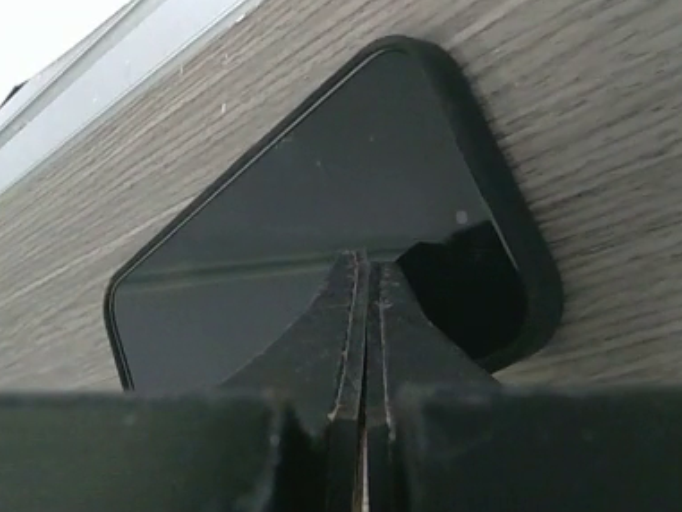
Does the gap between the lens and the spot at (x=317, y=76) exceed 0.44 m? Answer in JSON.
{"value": false}

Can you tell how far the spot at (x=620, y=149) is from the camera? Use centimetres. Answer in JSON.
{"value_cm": 12.6}

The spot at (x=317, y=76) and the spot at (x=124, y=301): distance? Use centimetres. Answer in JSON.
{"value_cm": 10.1}

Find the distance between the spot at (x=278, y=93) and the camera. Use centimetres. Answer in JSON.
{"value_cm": 18.8}

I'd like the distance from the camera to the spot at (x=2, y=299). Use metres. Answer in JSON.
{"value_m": 0.318}

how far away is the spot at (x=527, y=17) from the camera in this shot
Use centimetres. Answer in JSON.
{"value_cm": 13.6}

